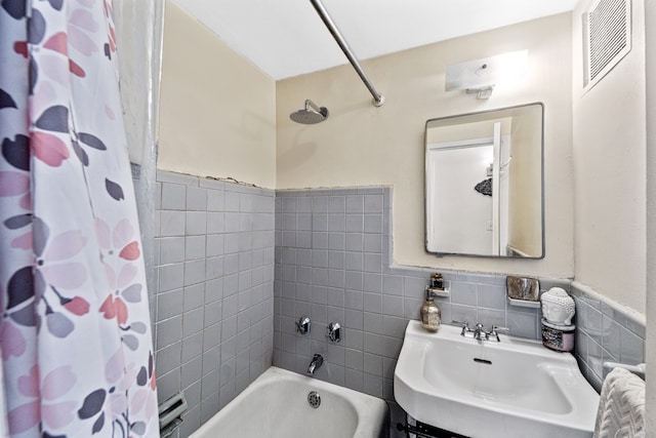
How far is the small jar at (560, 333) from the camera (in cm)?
95.7
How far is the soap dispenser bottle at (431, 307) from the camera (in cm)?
113.4
